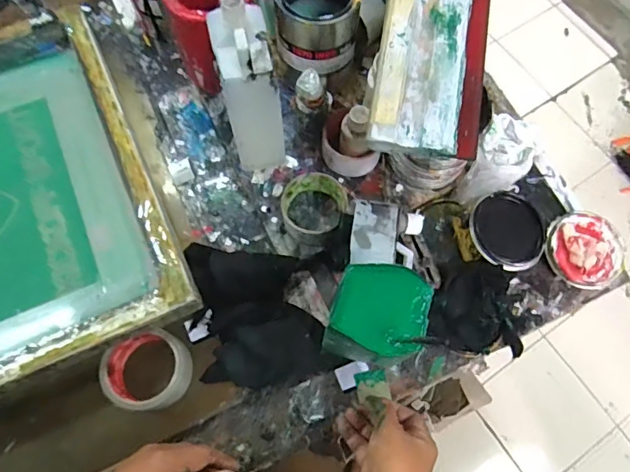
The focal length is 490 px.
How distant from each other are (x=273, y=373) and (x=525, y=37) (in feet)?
6.09

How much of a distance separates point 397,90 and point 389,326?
26.0cm

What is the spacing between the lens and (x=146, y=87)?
76.2cm

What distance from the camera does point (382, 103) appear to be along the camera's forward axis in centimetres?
53.1

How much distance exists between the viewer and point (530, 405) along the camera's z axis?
1.41 metres

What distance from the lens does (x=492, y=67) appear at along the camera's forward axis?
1895mm

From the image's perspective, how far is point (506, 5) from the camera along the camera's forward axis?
195.3 centimetres

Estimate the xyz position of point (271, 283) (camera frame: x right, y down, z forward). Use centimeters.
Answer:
(-5.5, 6.0, 61.3)

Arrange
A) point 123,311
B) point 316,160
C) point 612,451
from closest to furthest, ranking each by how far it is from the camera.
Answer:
1. point 123,311
2. point 316,160
3. point 612,451

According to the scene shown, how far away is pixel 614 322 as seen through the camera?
141.7cm

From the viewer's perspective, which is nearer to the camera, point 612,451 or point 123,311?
point 123,311

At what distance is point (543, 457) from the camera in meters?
1.37

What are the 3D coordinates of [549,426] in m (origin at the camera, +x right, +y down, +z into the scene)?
(0.680, 0.553, 1.391)

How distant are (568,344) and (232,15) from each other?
4.448ft

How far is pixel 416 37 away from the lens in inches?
22.00

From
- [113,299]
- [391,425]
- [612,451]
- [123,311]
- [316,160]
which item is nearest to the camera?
[391,425]

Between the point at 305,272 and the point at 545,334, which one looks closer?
the point at 305,272

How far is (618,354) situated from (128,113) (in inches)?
56.41

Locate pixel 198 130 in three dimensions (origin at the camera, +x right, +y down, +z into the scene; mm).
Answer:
(-171, -155, 724)

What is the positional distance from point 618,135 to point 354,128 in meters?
1.53

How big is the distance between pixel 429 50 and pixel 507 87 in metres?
1.47

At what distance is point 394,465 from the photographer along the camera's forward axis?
0.44 m

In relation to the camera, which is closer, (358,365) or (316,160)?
(358,365)
